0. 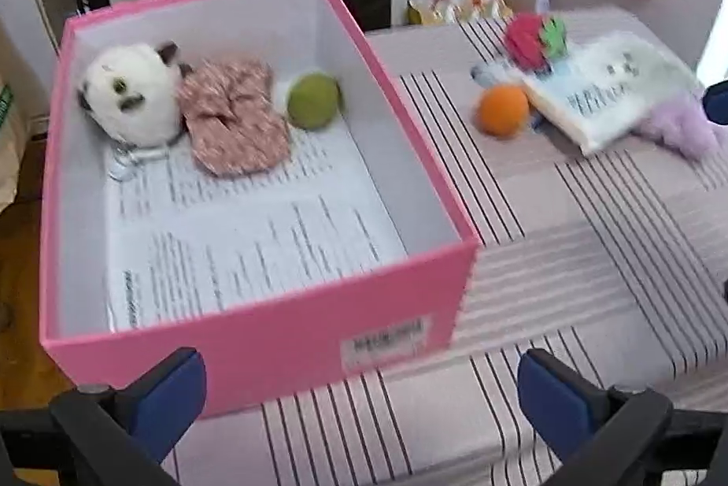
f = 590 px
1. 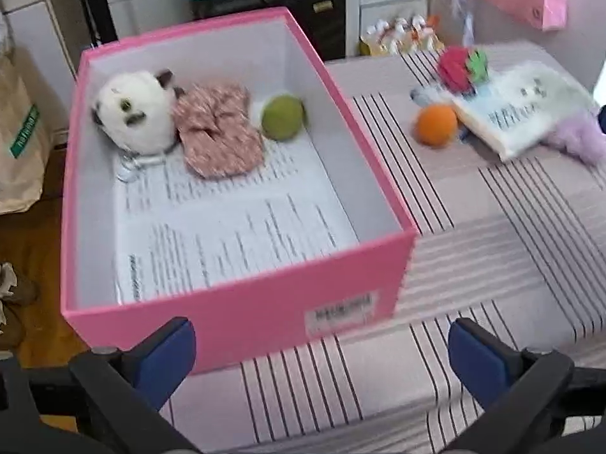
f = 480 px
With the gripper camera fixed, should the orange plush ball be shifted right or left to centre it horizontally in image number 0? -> left
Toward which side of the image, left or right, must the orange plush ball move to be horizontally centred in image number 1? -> left
